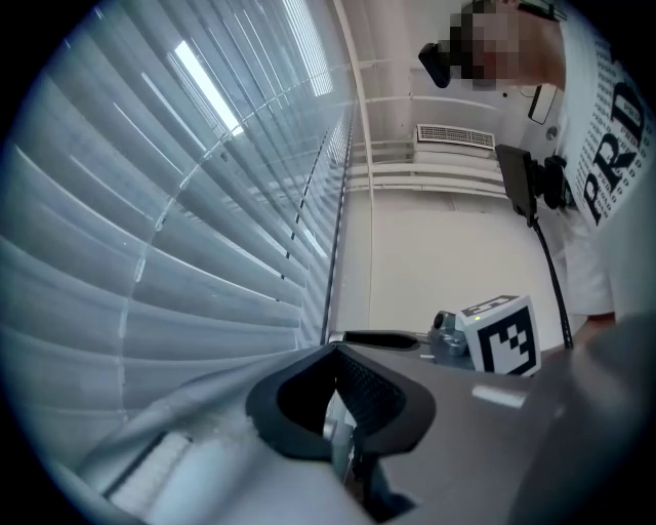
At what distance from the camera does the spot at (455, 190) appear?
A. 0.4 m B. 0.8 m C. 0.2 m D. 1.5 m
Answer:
D. 1.5 m
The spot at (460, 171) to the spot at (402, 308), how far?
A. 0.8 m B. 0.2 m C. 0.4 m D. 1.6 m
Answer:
D. 1.6 m
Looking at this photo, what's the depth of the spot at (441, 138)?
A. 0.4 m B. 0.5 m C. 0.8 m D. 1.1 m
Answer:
D. 1.1 m
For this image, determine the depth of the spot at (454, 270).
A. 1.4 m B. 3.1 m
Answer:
A. 1.4 m
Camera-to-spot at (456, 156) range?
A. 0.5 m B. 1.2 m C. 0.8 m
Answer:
B. 1.2 m
